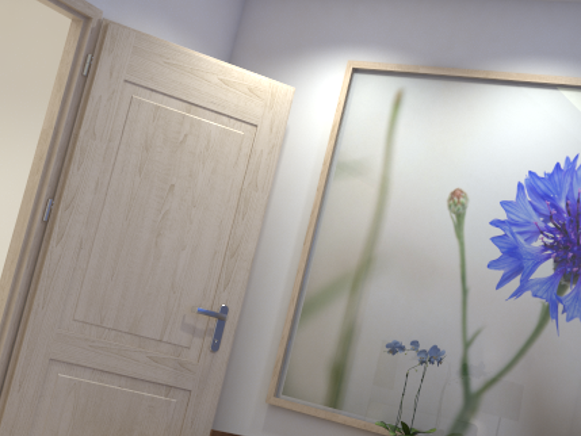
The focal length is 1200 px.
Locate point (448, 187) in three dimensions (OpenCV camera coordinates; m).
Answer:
(0.62, -0.12, 4.69)

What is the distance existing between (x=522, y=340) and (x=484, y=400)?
10.2 inches

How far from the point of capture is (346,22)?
511 centimetres

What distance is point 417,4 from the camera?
16.3 ft

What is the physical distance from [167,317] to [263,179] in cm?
69

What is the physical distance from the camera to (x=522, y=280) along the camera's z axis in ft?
14.6

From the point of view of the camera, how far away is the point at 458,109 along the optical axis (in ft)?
15.6

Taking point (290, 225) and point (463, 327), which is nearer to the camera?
point (463, 327)

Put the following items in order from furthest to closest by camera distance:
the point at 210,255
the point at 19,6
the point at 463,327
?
the point at 19,6, the point at 210,255, the point at 463,327

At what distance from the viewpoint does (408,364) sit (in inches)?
181

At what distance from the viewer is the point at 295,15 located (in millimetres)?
5257

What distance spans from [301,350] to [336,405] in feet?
0.92

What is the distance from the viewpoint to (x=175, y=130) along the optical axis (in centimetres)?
474

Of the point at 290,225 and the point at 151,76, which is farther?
the point at 290,225

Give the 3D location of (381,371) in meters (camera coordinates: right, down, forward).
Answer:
(0.35, 0.59, 4.65)

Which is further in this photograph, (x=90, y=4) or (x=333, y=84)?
(x=333, y=84)

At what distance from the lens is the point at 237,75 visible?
486 cm

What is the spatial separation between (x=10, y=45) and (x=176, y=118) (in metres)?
1.77

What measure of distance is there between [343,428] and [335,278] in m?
0.60

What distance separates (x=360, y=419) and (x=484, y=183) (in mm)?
1024

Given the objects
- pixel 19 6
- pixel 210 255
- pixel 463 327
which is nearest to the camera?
pixel 463 327

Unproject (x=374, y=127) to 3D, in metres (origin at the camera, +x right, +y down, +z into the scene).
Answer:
(0.34, -0.37, 4.92)

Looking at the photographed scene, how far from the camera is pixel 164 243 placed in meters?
4.72
